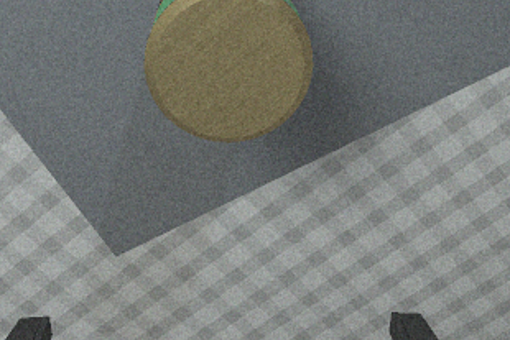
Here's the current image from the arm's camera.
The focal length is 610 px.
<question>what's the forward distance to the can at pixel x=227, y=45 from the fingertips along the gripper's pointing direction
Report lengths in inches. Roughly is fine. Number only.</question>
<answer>4</answer>
